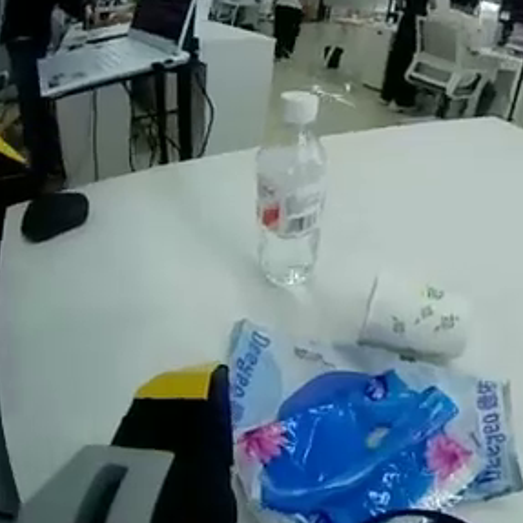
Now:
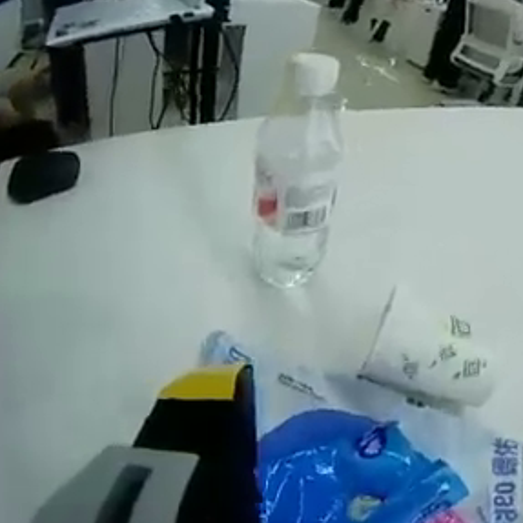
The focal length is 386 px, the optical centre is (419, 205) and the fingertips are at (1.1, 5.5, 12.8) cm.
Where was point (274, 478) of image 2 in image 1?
[300, 427]
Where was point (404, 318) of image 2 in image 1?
[390, 293]
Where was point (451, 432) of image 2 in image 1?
[439, 378]
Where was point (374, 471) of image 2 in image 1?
[382, 410]
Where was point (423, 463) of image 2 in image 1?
[419, 394]
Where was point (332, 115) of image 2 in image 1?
[315, 138]
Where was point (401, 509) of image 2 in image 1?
[407, 427]
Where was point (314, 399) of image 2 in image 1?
[324, 365]
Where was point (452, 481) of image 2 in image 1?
[444, 402]
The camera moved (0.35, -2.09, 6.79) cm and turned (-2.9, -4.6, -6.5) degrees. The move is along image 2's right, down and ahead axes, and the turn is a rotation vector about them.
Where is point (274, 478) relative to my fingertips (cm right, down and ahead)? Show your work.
Match in image 1: (300, 427)
Lens distortion: too large to triangulate
Depth ≈ 14.9 cm
Right of the camera ≈ -7.3 cm
Down from the camera ≈ 13.9 cm
From the fingertips = (right, down, depth) - fingertips = (-7.3, 13.9, 14.9) - (1.1, 5.5, 12.8) = (-8.4, 8.4, 2.1) cm
Between the fingers? no
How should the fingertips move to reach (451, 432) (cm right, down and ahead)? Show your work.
Match in image 1: (439, 378)
Lens distortion: too large to triangulate
Depth ≈ 21.2 cm
Right of the camera ≈ 2.0 cm
Down from the camera ≈ 14.4 cm
From the fingertips = (right, down, depth) - fingertips = (2.0, 14.4, 21.2) - (1.1, 5.5, 12.8) = (0.9, 8.9, 8.4) cm
Between the fingers? no
